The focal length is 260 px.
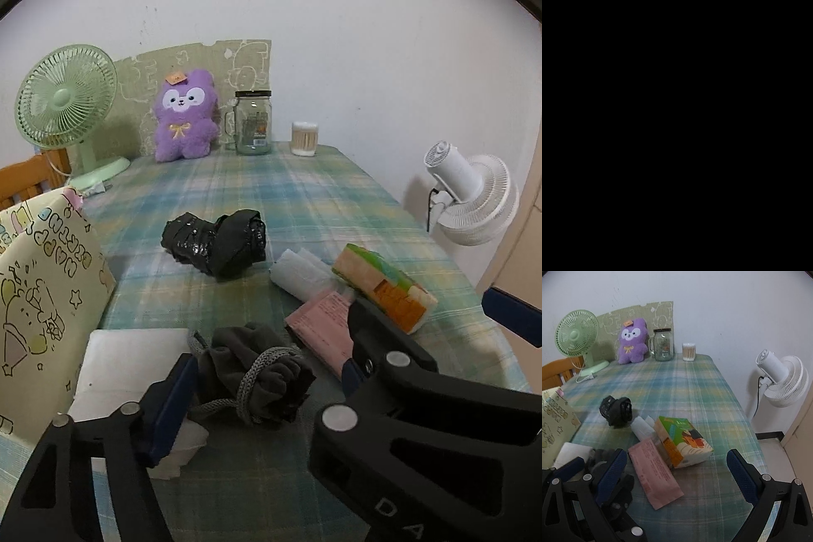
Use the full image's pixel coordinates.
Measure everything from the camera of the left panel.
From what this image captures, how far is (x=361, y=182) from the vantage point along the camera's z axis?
392 millimetres

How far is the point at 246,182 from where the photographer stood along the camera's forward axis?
368mm

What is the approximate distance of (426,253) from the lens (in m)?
0.242

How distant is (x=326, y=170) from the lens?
42.4 centimetres

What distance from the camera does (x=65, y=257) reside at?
0.403 feet

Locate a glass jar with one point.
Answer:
(253,123)

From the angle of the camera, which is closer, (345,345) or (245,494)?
(245,494)

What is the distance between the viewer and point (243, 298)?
18.9 cm

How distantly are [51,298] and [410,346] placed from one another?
6.79 inches

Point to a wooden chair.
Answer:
[3,192]

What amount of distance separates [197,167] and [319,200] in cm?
24.6

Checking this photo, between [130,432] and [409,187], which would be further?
[409,187]

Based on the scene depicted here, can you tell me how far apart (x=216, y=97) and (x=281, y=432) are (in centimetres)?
58.9

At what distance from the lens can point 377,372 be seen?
64mm

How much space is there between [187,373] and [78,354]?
0.100 m

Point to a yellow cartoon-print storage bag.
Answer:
(11, 309)

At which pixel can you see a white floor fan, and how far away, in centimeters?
(470, 200), 48.9 centimeters

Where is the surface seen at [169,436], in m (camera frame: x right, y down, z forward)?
(-0.034, 0.054, 0.067)

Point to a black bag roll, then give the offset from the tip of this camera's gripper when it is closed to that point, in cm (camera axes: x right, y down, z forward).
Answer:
(220, 244), offset (-3.5, -6.5, 5.6)

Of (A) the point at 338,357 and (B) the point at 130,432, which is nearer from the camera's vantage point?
(B) the point at 130,432

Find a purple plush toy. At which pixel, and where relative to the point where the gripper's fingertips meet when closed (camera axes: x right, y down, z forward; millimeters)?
(185, 117), offset (-170, -360, 305)

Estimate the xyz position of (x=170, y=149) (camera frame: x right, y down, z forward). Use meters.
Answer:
(-0.204, -0.256, 0.460)

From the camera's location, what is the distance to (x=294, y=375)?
107mm
